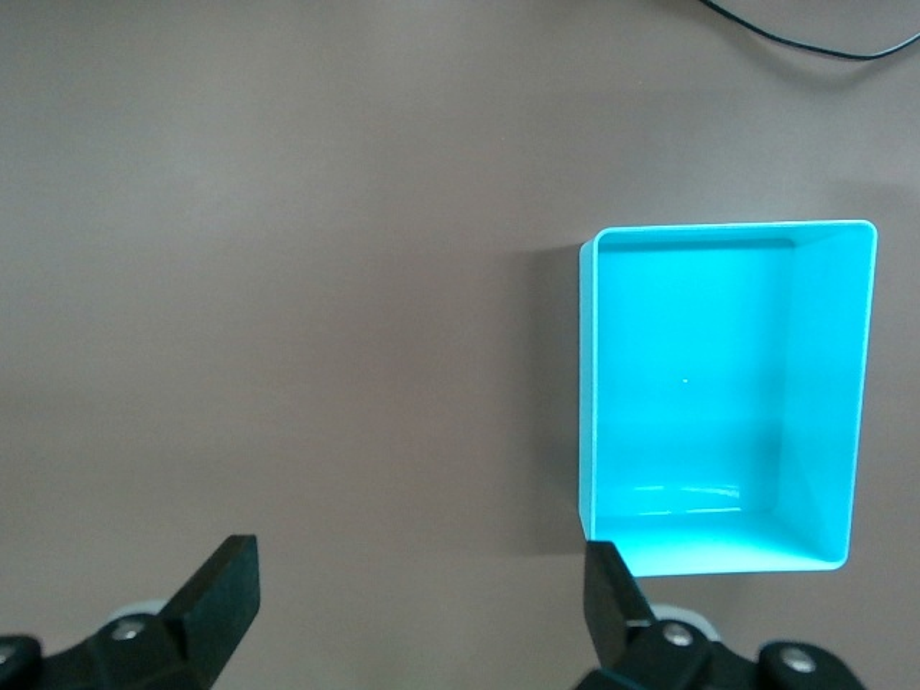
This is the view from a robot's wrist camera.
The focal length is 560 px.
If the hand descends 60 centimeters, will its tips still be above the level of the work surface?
no
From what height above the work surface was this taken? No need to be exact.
The camera is at 57 centimeters.
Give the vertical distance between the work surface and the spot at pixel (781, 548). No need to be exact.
Its height is 6 centimeters.
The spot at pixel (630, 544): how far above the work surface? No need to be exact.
It's 5 centimeters up.
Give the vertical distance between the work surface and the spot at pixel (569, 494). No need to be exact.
It's 0 centimeters up.
